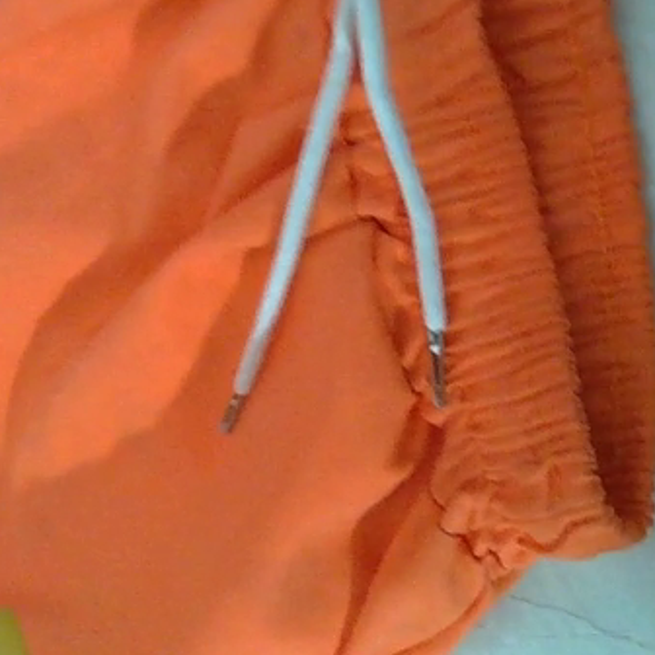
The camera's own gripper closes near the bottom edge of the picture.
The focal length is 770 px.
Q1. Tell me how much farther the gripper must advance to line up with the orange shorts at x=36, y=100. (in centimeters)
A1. approximately 17.3 centimeters

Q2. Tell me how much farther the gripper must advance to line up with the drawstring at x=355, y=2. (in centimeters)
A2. approximately 11.1 centimeters

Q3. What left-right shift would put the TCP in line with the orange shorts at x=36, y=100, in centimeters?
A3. left 10.4 centimeters

